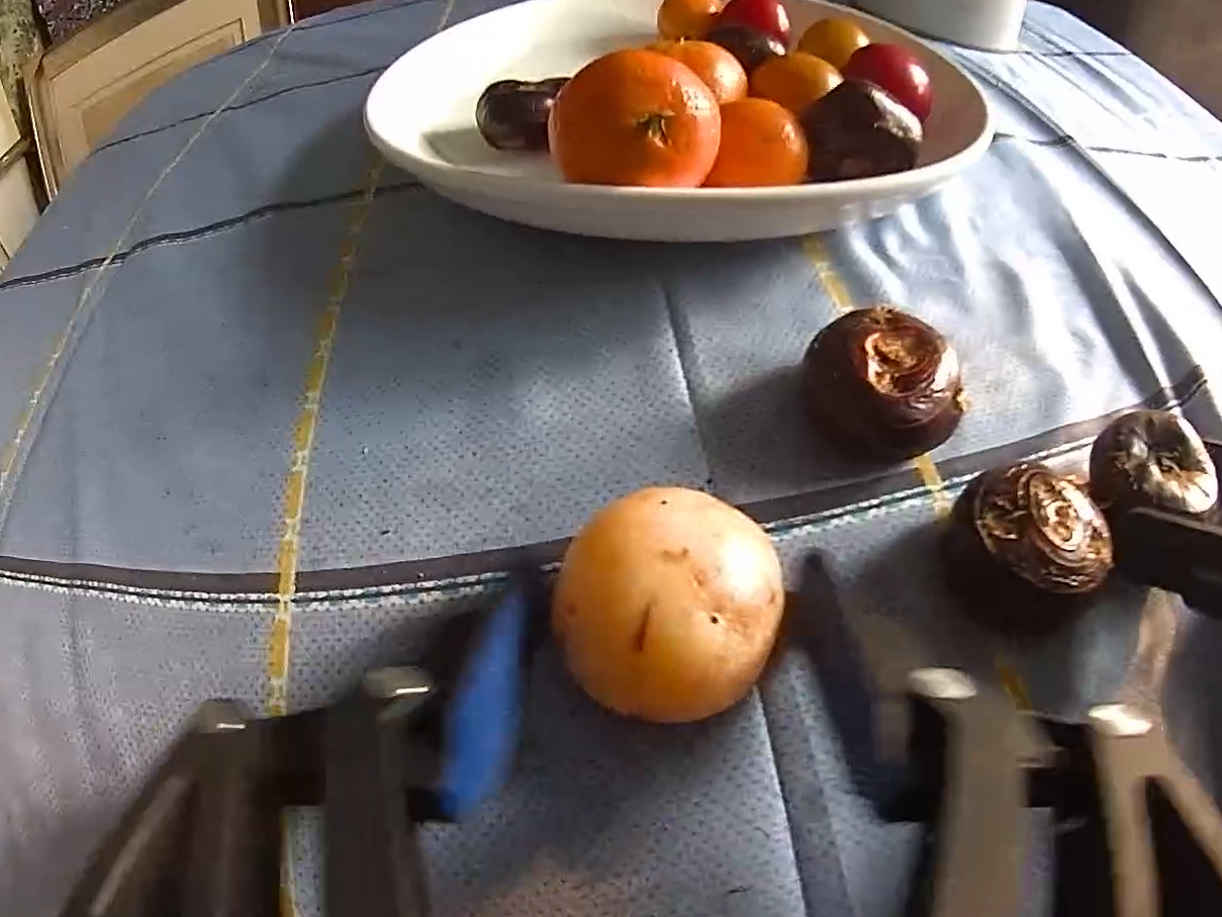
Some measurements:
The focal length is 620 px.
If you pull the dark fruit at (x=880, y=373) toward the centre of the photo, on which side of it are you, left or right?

left

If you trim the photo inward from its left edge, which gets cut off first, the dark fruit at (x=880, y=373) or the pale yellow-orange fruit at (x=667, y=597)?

the pale yellow-orange fruit

